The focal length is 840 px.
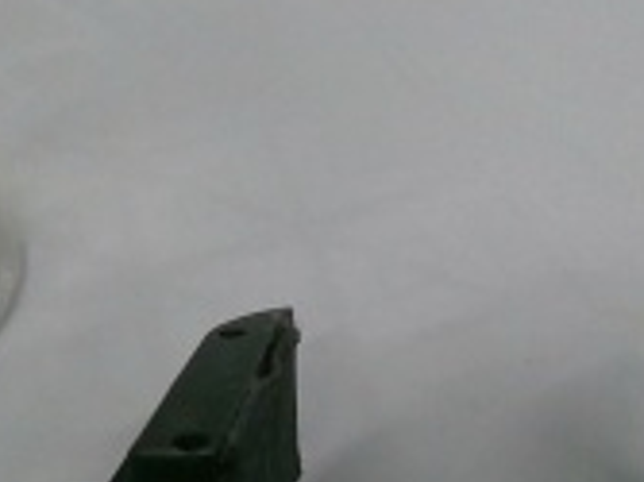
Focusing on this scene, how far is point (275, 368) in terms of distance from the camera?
8.9cm

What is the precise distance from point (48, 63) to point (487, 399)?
113 millimetres

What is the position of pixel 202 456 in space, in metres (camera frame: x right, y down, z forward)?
(-0.010, 0.018, 0.069)

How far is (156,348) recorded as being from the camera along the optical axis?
5.16 inches

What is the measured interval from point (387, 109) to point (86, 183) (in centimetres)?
5.6

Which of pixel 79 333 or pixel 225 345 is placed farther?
pixel 79 333

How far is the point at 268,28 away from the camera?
0.18 meters

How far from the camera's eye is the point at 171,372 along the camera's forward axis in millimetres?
128

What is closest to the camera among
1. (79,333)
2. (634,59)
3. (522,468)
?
(522,468)

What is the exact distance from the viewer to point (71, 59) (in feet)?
0.58

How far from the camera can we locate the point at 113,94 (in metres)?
0.17

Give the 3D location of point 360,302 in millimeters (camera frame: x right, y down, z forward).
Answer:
(6, 10, 133)

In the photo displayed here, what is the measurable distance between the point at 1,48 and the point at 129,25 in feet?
0.09

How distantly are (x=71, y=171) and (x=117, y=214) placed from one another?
1.4 cm

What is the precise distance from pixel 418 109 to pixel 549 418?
0.07 m

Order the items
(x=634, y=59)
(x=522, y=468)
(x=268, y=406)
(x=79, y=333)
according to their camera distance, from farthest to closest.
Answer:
(x=634, y=59) → (x=79, y=333) → (x=522, y=468) → (x=268, y=406)

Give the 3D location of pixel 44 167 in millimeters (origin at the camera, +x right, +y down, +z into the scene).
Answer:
(-50, -13, 158)

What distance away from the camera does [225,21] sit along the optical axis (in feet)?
0.59

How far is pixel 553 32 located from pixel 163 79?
3.06 inches

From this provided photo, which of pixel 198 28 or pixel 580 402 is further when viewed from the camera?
pixel 198 28

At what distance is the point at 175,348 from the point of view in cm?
13.1

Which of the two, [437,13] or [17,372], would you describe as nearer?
[17,372]

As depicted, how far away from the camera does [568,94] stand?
15.8cm
